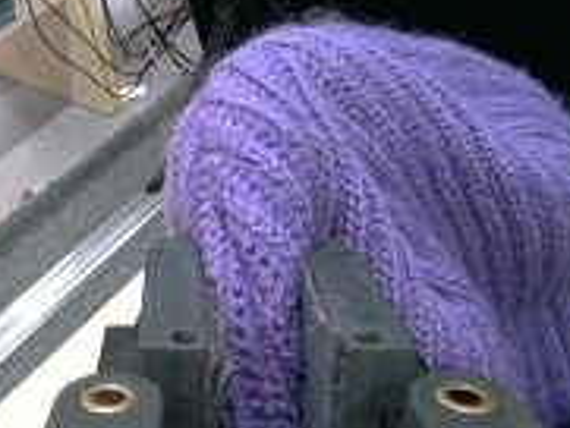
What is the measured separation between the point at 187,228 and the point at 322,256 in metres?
0.023

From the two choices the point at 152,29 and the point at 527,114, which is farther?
the point at 152,29

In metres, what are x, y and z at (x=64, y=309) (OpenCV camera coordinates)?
(-0.412, 0.179, 1.227)

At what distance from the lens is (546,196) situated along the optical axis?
156mm

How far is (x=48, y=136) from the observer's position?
1.610 m

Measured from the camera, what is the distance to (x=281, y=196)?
10.5cm

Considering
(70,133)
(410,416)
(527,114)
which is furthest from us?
(70,133)

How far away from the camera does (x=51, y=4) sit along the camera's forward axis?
1.426 meters

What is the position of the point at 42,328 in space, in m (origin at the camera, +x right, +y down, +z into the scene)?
(-0.446, 0.211, 1.199)

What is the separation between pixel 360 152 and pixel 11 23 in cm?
140.2

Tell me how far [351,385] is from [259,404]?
0.015 m

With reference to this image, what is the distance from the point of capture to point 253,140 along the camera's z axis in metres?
0.112

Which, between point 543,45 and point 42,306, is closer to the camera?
point 42,306

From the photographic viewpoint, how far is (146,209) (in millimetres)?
1398

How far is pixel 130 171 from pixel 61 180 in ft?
0.523

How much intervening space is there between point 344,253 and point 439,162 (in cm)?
4.7

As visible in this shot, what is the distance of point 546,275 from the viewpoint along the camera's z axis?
0.565 feet

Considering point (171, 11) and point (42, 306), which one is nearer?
point (42, 306)

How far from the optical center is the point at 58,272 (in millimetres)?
1290

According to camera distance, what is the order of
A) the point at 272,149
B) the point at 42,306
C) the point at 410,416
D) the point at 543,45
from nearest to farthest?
1. the point at 410,416
2. the point at 272,149
3. the point at 42,306
4. the point at 543,45

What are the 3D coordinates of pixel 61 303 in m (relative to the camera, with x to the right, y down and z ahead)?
(-0.421, 0.169, 1.236)

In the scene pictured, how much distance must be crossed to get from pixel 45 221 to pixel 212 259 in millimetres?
1386

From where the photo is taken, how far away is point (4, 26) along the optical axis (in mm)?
1339
